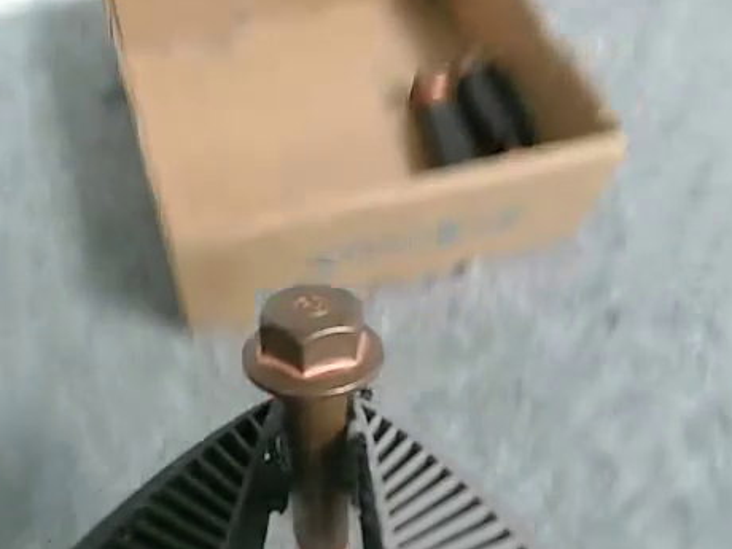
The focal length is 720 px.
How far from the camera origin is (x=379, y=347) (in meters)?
0.115

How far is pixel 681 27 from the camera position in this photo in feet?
1.173

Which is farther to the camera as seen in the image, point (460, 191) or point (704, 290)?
point (704, 290)

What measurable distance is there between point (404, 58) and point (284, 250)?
14.5cm

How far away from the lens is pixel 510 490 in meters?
0.229

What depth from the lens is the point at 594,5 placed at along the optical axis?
1.182 feet

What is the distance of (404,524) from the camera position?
0.093 metres

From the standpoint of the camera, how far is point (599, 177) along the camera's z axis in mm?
249

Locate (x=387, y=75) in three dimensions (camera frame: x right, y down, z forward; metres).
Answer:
(0.009, -0.087, 0.321)

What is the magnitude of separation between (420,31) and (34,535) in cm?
26.1

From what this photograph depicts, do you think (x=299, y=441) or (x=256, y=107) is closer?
(x=299, y=441)

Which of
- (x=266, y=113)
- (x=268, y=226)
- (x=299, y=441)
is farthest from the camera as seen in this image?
(x=266, y=113)

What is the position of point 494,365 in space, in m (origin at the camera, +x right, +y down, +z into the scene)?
(0.045, 0.032, 0.252)

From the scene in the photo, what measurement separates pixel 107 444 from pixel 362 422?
0.138m

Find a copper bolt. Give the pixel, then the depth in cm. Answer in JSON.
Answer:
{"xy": [311, 347], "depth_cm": 10.5}

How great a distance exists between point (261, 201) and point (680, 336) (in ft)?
0.534

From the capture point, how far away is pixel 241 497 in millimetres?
102

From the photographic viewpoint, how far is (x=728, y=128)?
32.5cm
